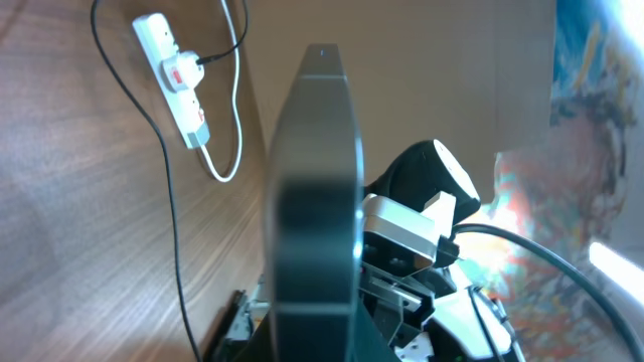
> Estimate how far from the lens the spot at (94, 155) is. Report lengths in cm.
36
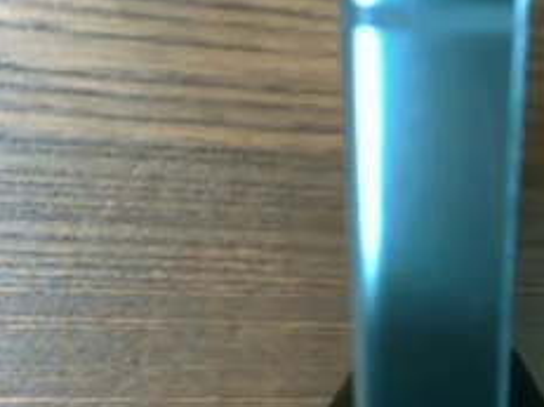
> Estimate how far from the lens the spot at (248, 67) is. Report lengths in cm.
12
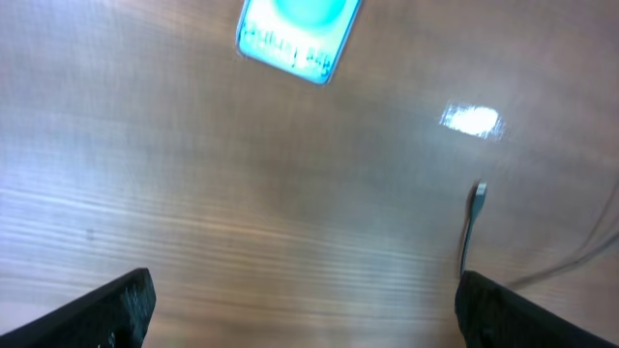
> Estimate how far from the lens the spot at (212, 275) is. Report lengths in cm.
30
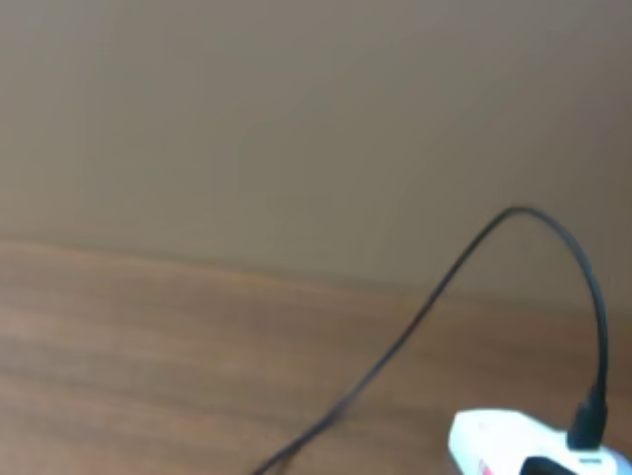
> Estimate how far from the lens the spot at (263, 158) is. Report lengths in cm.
61
